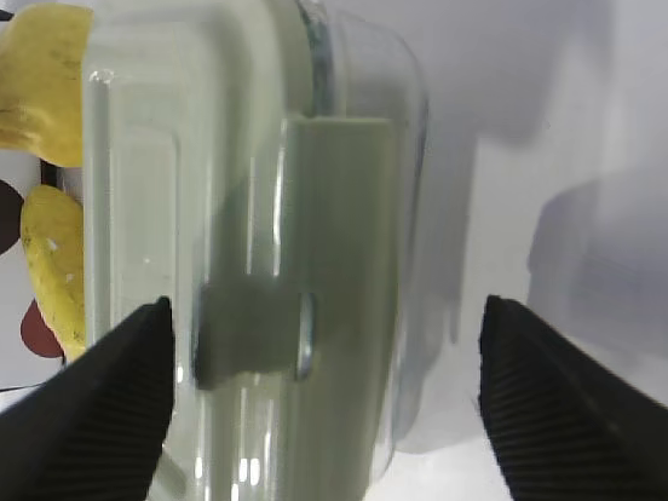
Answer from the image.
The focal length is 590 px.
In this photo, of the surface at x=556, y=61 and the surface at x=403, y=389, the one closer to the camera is the surface at x=556, y=61.
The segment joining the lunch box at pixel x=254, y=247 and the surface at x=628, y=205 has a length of 7.3 cm.
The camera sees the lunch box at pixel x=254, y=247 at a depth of 11.1 cm.
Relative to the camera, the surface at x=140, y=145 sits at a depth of 14.0 cm.
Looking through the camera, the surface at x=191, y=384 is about 12.9 cm away.
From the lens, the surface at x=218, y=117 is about 11.0 cm away.
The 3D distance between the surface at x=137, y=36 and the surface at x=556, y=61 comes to 9.1 cm.
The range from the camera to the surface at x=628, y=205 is 11.7 cm.
